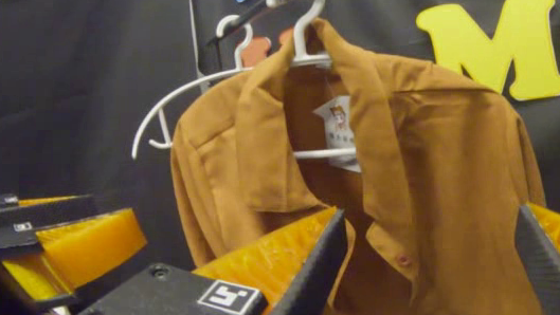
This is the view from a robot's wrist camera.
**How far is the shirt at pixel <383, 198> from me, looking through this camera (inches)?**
Approximately 10.8 in

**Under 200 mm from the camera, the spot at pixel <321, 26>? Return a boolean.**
False

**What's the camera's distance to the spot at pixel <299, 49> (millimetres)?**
Approximately 293 mm

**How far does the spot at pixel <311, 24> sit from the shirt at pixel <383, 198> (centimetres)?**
Approximately 18.6 cm

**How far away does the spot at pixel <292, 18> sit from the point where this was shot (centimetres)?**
Approximately 92.3 cm

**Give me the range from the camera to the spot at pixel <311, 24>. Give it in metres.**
Approximately 0.293 m

